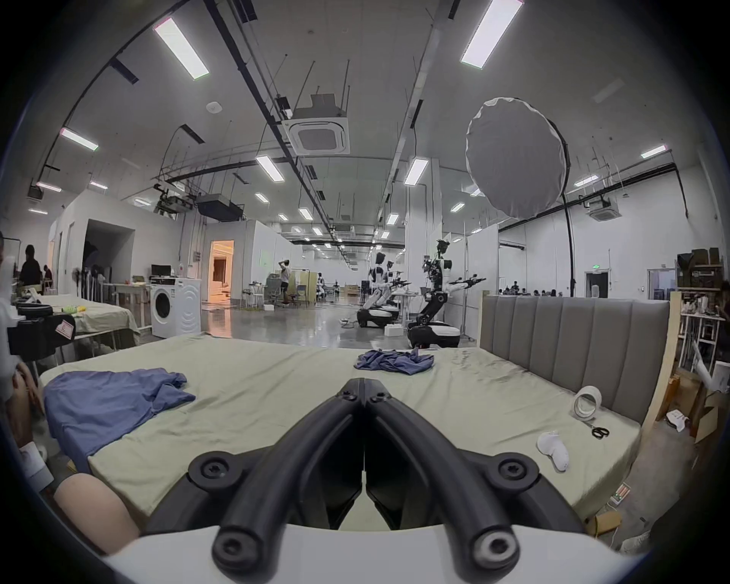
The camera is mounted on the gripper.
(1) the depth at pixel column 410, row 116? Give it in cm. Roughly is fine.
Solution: around 339 cm
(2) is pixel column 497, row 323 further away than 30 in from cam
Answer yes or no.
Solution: yes
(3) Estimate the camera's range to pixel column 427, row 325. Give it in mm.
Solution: around 2774 mm
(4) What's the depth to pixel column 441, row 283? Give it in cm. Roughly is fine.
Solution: around 275 cm
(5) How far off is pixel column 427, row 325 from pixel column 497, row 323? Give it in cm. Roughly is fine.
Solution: around 170 cm
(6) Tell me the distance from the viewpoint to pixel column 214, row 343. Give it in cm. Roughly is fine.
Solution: around 103 cm
